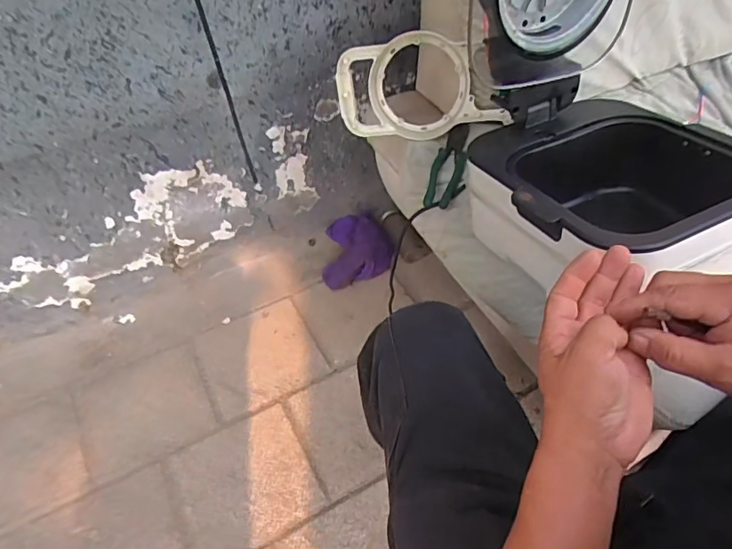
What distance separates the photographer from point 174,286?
1.25 metres

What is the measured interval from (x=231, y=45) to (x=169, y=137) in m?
0.21

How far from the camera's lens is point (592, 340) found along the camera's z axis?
0.37 m

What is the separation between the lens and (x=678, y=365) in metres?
0.37

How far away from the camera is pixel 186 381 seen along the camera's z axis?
114.7 cm

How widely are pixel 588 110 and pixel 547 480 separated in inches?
23.90

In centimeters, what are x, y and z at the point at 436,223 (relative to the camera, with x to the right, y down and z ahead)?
(11.8, -8.4, 86.4)

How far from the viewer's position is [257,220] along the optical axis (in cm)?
123.8

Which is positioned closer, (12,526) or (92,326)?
(12,526)

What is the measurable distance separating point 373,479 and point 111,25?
2.888ft

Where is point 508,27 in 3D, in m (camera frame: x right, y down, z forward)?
(0.178, -0.306, 0.648)

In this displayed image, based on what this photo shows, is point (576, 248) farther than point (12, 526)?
No

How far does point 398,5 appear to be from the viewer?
3.414 ft

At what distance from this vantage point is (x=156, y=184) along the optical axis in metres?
1.08

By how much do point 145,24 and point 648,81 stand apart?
37.02 inches

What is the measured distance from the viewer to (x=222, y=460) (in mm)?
1020

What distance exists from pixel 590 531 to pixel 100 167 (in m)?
0.99

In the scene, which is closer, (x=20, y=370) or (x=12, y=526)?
(x=12, y=526)

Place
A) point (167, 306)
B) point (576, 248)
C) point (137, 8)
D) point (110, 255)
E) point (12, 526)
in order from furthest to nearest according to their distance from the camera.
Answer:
point (167, 306) > point (110, 255) > point (12, 526) > point (137, 8) > point (576, 248)

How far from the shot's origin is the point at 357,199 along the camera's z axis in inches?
52.88

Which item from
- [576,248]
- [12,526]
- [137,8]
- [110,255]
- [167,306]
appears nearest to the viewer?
[576,248]

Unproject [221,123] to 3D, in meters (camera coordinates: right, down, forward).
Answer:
(-0.279, -0.292, 1.046)

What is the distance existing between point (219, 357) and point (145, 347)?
0.18 m
